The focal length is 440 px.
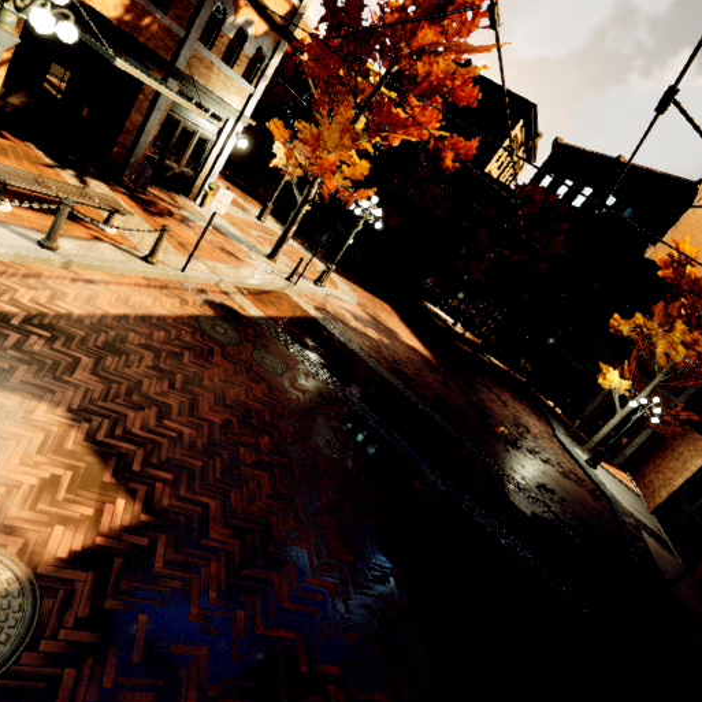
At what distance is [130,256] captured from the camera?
329 inches

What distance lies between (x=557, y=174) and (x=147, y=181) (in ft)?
94.0

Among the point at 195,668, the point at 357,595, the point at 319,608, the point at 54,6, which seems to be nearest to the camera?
the point at 195,668

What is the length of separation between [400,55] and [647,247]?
20.6 m

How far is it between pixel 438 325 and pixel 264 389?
21.1 metres

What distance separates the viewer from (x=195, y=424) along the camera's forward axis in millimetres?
5715

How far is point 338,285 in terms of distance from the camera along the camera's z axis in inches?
737

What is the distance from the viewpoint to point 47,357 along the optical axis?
5089mm

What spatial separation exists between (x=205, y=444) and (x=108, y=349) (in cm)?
193

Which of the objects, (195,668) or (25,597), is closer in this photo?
(25,597)

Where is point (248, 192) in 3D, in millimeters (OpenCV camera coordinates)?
(-6231, -9593, 25919)

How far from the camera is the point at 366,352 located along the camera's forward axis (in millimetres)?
12996

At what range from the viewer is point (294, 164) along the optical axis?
44.9 ft

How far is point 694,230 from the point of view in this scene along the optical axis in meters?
26.3

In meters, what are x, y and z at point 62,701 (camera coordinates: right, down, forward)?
(-1.83, 2.21, 2.79)

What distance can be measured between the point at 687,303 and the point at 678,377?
188 inches

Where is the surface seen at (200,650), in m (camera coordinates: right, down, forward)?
(-1.21, 2.38, 3.54)

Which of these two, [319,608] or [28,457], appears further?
[319,608]

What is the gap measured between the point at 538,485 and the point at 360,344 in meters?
6.37

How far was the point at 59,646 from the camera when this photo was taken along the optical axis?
9.86 feet

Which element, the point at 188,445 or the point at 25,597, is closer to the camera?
the point at 25,597

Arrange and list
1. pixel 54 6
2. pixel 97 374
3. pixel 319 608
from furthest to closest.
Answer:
1. pixel 54 6
2. pixel 97 374
3. pixel 319 608

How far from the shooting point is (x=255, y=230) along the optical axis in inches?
684
